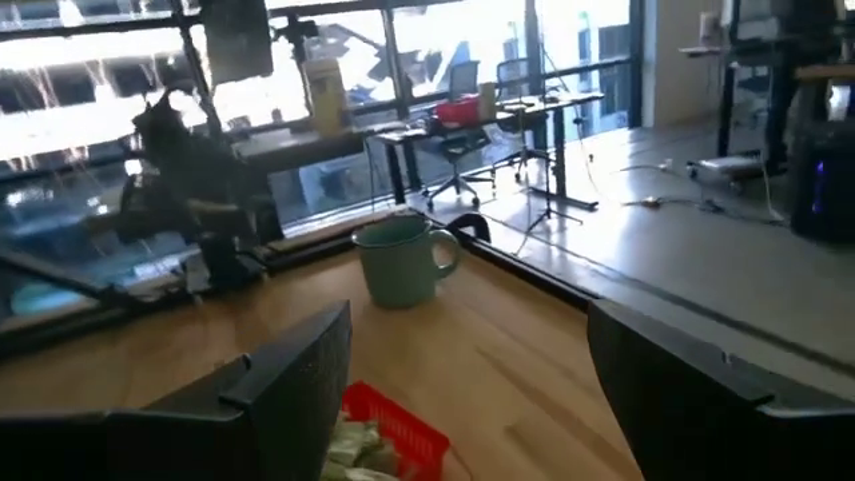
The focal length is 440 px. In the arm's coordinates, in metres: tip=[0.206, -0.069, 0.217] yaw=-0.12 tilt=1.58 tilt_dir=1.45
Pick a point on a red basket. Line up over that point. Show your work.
Red basket: at (420, 441)
Where the gripper would land: below the picture
Gap right in the picture: about -0.063 m
Gap up in the picture: about 0.156 m
Picture right, in the arm's axes = (cos(yaw), sin(yaw)) = (cos(-0.12), sin(-0.12)) = (0.993, -0.120)
Picture up, in the arm's axes = (-sin(yaw), cos(yaw)) = (0.120, 0.993)
Move = gap right * picture right + gap up * picture up = -0.063 * (0.993, -0.120) + 0.156 * (0.120, 0.993) = (-0.044, 0.162) m
New position = tip + move = (0.206, -0.069) + (-0.044, 0.162) = (0.162, 0.093) m
Distance to move = sqrt((-0.044)^2 + 0.162^2) = 0.168 m
Already lined up (within 0.02 m)? 0.168 >= 0.02, so no
